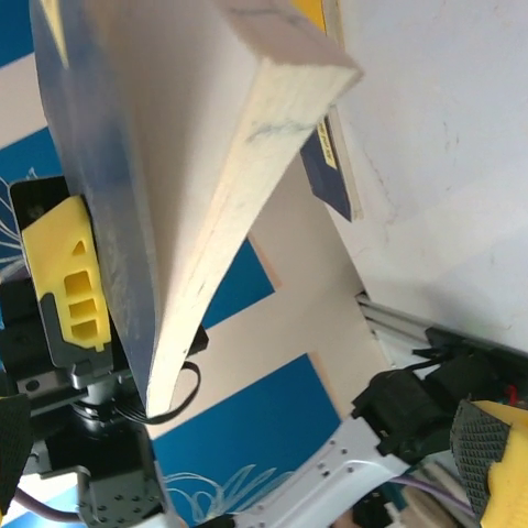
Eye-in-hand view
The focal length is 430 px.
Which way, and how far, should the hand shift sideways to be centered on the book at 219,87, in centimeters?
0.3 cm left.
